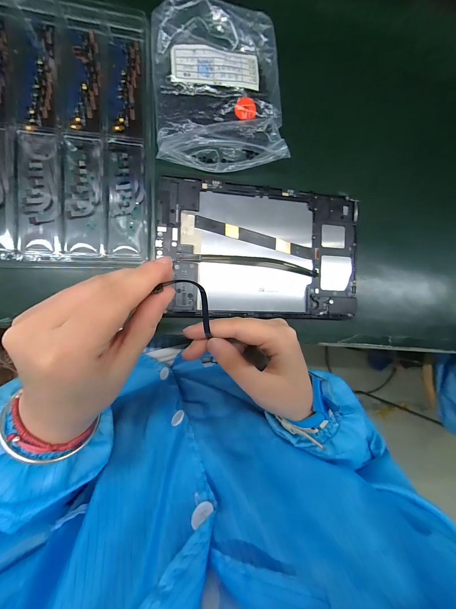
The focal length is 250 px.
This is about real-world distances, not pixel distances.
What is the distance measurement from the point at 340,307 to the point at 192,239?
0.19 meters

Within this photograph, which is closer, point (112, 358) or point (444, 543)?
point (112, 358)

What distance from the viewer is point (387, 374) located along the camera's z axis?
1.12 meters

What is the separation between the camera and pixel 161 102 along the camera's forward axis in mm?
276

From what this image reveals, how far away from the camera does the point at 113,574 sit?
16.4 cm

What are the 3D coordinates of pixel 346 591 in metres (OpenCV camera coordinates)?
(0.074, 0.180, 0.157)

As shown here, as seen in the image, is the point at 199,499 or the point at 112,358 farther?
the point at 199,499

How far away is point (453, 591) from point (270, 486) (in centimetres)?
12.0

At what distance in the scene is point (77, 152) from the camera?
10.24 inches

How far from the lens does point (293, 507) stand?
0.20 m

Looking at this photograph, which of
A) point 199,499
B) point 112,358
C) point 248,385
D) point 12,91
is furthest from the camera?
point 12,91

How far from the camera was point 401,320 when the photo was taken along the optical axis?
34.1 cm

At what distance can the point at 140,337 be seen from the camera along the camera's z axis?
0.483ft

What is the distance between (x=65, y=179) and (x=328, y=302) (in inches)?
12.47

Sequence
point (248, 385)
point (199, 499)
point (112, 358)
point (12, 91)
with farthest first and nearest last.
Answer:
point (12, 91), point (199, 499), point (248, 385), point (112, 358)

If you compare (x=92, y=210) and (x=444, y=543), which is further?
(x=92, y=210)

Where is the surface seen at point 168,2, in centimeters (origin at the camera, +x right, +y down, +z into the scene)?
(-6.2, -31.6, 26.2)

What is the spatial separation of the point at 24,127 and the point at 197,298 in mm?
243

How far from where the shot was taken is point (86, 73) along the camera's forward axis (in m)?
0.27

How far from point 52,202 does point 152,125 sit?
0.444 feet

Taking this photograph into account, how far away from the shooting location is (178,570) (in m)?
0.15

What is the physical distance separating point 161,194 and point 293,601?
0.33 m

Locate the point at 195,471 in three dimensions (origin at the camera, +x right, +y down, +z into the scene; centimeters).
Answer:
(-3.0, 15.2, 22.8)
